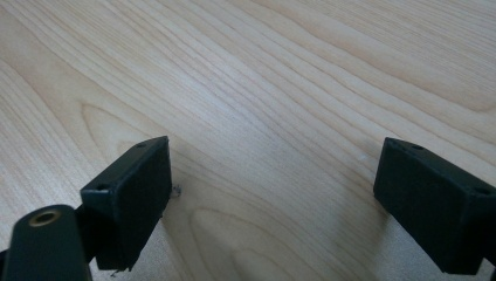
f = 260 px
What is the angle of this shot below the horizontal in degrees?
62
